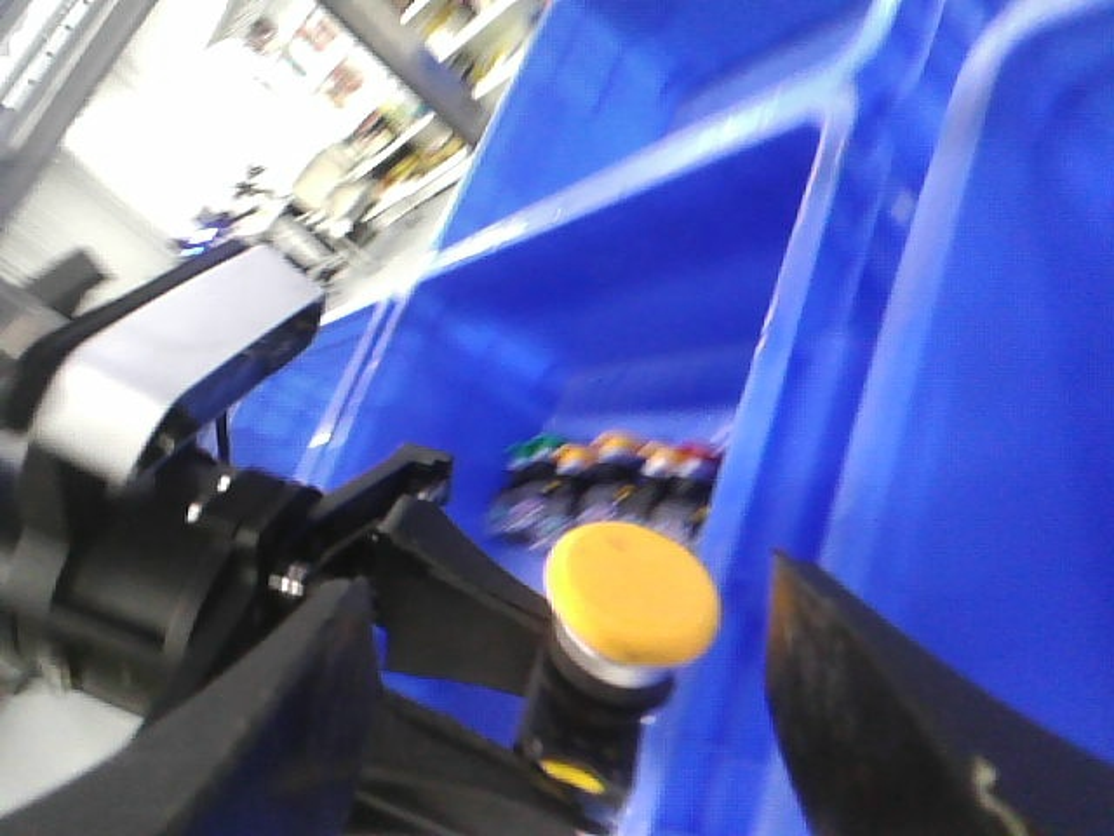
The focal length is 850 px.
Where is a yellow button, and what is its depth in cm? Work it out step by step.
Pixel: (632, 593)
Opposite edges: (548, 558), (714, 633)
Span in the image = sqrt((714 - 548)^2 + (633 - 558)^2) = 182 px
Actual span ≈ 3.5 cm
Distance = focal length * actual span / span in the image = 850 * 3.5 / 182 = 16.3 cm
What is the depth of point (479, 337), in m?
0.68
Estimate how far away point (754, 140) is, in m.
0.34
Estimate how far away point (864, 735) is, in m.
0.09
